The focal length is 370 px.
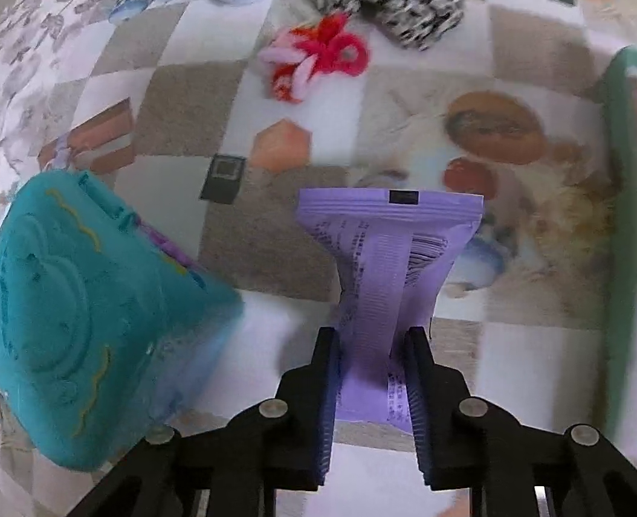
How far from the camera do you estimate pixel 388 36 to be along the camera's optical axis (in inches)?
6.82

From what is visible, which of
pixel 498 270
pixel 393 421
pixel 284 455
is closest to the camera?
pixel 284 455

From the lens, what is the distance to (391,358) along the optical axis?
120 mm

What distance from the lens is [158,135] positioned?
0.620 ft

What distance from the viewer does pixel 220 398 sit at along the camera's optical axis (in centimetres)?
16.2

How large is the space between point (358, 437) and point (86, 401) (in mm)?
113

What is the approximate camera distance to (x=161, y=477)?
0.197 feet

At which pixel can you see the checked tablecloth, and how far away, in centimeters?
[520, 40], 16.0 centimeters

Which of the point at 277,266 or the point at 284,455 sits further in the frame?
the point at 277,266

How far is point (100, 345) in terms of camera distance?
0.081 meters

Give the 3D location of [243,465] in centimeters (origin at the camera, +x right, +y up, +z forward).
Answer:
(-1.6, -4.1, 6.5)

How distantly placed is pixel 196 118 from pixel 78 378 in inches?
5.95

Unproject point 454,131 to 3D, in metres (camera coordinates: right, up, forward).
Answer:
(0.064, 0.060, 0.160)

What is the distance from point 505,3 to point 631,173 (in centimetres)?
13.2

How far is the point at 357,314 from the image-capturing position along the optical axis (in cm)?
11.8

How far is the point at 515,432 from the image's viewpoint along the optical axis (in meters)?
0.066

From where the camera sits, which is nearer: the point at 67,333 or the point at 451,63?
the point at 67,333

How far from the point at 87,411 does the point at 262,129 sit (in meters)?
0.147
